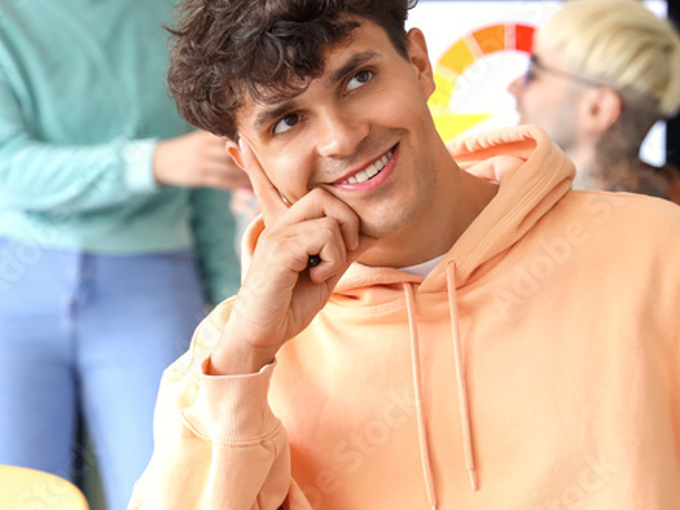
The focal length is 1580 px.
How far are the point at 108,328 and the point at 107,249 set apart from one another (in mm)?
116

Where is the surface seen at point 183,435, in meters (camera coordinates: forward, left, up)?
(1.28, 0.13, -0.15)

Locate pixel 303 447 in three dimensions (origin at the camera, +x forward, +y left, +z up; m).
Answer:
(1.35, 0.03, -0.16)

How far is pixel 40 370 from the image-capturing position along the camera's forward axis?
2.24 metres

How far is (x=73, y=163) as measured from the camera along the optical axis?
2205 millimetres

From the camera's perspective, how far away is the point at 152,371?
89.1 inches

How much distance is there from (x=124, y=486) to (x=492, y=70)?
127 centimetres

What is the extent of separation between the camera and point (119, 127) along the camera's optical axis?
2.35 metres

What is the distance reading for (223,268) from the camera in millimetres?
2459

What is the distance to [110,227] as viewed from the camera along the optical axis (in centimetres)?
229

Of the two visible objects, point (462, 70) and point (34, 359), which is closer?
point (34, 359)

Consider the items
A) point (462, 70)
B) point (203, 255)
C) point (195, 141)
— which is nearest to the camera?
point (195, 141)

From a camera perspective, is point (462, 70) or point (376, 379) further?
point (462, 70)

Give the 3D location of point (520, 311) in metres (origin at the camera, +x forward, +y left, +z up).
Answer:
(1.36, -0.16, -0.05)

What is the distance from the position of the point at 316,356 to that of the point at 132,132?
1039mm

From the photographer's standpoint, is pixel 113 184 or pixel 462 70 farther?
pixel 462 70

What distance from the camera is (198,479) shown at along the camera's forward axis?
4.15 ft

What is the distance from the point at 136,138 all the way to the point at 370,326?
1055 mm

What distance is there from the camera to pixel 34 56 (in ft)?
7.60

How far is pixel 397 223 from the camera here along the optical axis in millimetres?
1363

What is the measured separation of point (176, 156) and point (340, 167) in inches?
31.5

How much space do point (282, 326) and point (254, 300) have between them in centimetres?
3

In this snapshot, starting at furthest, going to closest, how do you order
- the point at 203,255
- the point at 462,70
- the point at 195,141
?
the point at 462,70 > the point at 203,255 > the point at 195,141
